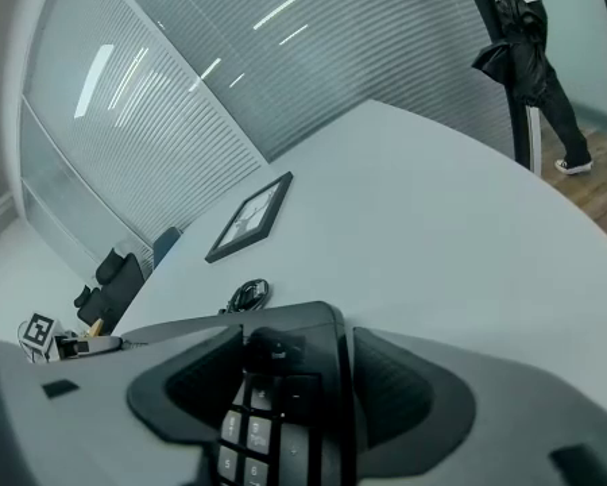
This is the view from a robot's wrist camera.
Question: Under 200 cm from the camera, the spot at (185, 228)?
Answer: yes

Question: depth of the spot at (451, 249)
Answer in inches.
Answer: Its depth is about 4.3 in.

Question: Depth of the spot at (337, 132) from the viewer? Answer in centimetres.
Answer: Maybe 46.4 cm.

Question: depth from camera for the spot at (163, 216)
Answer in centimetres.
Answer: Its depth is about 101.5 cm.

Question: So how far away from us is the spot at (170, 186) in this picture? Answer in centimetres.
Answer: I'd say 87.3 cm.

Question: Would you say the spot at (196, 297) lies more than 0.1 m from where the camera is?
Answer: yes

